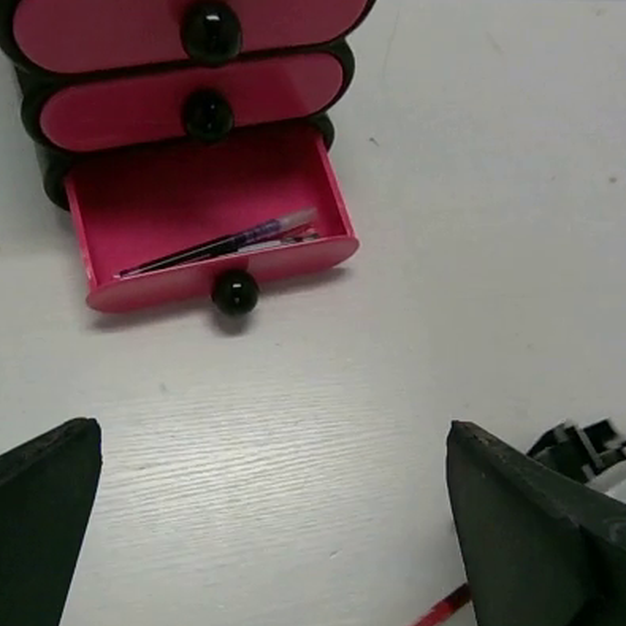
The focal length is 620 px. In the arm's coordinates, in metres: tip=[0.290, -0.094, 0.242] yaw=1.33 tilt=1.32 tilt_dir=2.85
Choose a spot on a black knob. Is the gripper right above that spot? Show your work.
Black knob: at (211, 29)
Spot straight below the gripper: (206, 559)
Offset right in the image ≈ -0.023 m
Offset up in the image ≈ 0.221 m
Image right, in the arm's axes = (cos(yaw), sin(yaw)) = (cos(1.33), sin(1.33)) = (0.238, 0.971)
Image up, in the arm's axes = (-sin(yaw), cos(yaw)) = (-0.971, 0.238)
Move = offset right × image right + offset up × image up = -0.023 × (0.238, 0.971) + 0.221 × (-0.971, 0.238) = (-0.220, 0.030) m
Target = tip + move = (0.290, -0.094) + (-0.220, 0.030) = (0.070, -0.064) m
Distance to move = √((-0.220)² + 0.030²) = 0.222 m
Lined up (within 0.02 m)? 0.222 ≥ 0.02, so no
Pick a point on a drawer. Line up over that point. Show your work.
Drawer: at (67, 26)
Spot straight below the gripper: (206, 559)
Offset right in the image ≈ -0.090 m
Offset up in the image ≈ 0.214 m
Image right, in the arm's axes = (cos(yaw), sin(yaw)) = (cos(1.33), sin(1.33)) = (0.238, 0.971)
Image up, in the arm's axes = (-sin(yaw), cos(yaw)) = (-0.971, 0.238)
Move = offset right × image right + offset up × image up = -0.090 × (0.238, 0.971) + 0.214 × (-0.971, 0.238) = (-0.229, -0.036) m
Target = tip + move = (0.290, -0.094) + (-0.229, -0.036) = (0.061, -0.130) m
Distance to move = √((-0.229)² + (-0.036)²) = 0.232 m
Lined up before the move (within 0.02 m)? 0.232 ≥ 0.02, so no
